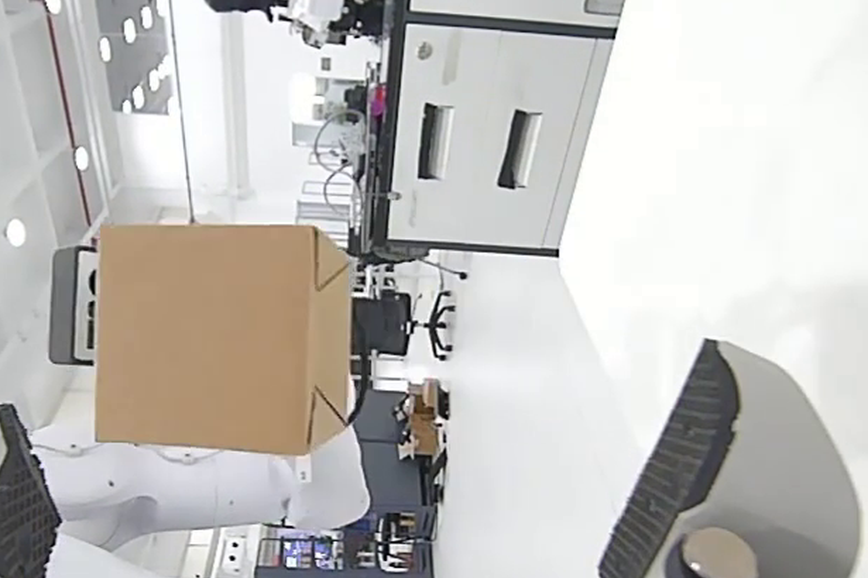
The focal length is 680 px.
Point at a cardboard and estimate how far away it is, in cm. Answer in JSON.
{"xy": [219, 327], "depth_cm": 24.6}
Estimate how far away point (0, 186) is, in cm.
552.6
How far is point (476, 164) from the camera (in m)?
1.045
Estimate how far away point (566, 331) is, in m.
2.610
